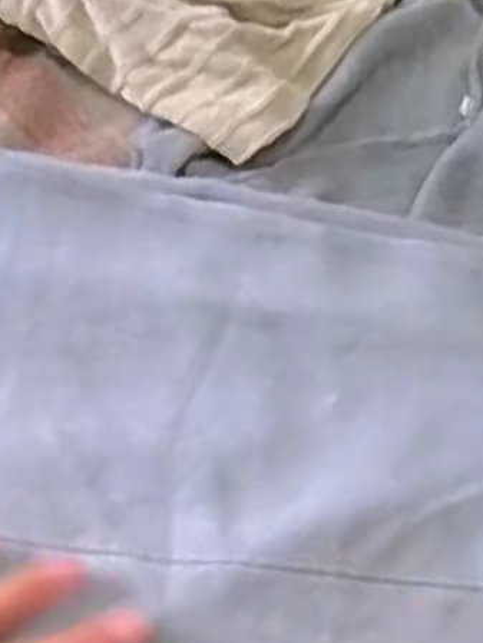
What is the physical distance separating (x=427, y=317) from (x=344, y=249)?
1.88 inches

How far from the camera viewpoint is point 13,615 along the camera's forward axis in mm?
398

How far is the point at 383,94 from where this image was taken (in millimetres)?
557

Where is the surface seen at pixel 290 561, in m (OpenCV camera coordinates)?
(0.019, 0.096, 0.430)

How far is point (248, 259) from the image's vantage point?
48.5 cm

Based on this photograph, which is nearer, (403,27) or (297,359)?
(297,359)

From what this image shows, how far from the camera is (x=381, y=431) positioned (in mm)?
461

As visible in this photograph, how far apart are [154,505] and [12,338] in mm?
98

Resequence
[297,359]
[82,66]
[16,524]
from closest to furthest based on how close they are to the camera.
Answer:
[16,524], [297,359], [82,66]

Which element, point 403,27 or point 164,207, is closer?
point 164,207

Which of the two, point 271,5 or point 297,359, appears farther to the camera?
point 271,5

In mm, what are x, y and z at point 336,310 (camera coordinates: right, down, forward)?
(41, -5, 479)

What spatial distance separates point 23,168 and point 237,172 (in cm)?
10.2

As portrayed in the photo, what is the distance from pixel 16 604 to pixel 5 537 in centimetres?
3.3

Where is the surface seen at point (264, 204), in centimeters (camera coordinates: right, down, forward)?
(1.0, -5.4, 50.7)

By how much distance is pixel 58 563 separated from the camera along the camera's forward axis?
1.346ft

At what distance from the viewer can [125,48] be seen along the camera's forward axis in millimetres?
524

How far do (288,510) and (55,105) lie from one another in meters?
0.236

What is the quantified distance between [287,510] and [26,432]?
11.4 centimetres

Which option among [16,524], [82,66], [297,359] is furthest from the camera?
[82,66]

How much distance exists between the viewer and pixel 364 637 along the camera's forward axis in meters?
0.429

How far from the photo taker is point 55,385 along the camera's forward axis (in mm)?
460

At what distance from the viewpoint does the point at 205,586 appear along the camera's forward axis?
418 mm
